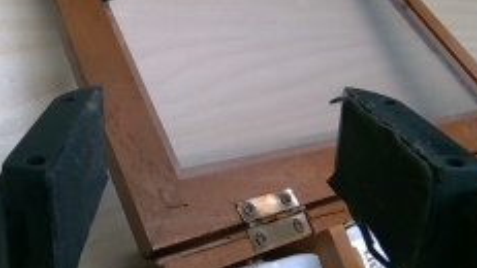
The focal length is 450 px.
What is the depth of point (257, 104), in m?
0.229
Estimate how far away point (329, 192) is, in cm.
15.5
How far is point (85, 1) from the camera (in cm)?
16.7
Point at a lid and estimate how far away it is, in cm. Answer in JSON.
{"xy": [238, 11], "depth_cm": 25.5}
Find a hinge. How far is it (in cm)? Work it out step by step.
Location: (271, 213)
Opposite edges: (265, 194), (284, 244)
Span in the image = √((284 − 265)² + (244 − 194)²) = 53 px
Real span ≈ 1.6 cm
Depth = focal length × real span ÷ span in the image = 450 × 1.6 ÷ 53 = 13.6 cm
